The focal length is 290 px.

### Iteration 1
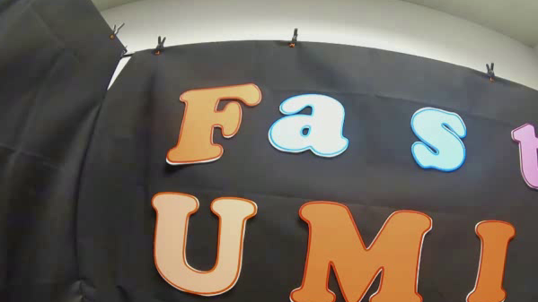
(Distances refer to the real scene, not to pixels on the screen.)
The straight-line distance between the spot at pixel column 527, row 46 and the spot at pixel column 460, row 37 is 90.5 centimeters.
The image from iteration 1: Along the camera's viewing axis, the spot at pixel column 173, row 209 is 75.9 centimeters out.
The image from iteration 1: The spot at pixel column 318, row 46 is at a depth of 103.5 centimeters.

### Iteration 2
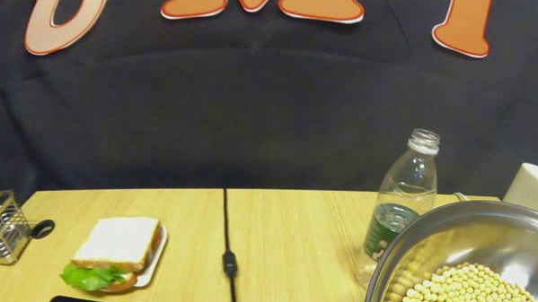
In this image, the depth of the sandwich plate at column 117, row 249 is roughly 31.8 centimeters.
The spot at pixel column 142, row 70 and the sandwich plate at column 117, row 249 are 36.0 centimeters apart.

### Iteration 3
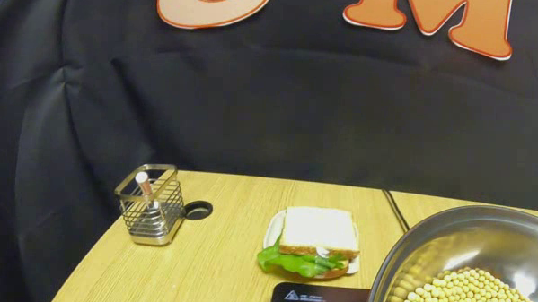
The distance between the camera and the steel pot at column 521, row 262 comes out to 16.8 centimeters.
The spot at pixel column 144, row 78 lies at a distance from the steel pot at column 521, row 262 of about 75.0 centimeters.
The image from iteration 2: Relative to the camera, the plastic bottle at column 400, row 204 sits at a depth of 26.2 centimeters.
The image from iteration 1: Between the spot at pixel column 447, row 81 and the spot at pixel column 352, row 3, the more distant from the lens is the spot at pixel column 352, row 3.

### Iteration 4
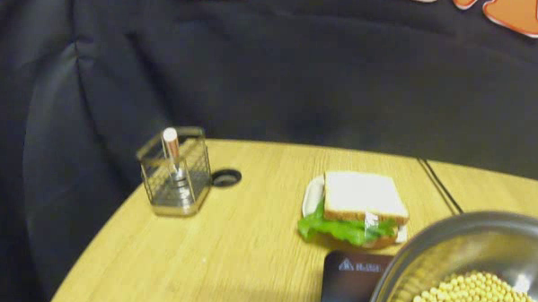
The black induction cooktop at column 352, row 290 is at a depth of 20.2 centimeters.
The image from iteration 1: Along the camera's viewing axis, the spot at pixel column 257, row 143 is 82.6 centimeters out.
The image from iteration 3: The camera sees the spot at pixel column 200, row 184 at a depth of 58.1 centimeters.
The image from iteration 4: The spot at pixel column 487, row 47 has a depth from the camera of 40.7 centimeters.
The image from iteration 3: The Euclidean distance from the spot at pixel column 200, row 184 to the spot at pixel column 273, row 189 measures 15.2 centimeters.
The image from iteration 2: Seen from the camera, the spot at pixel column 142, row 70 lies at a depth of 49.3 centimeters.
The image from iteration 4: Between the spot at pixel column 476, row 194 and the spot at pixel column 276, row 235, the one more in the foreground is the spot at pixel column 276, row 235.
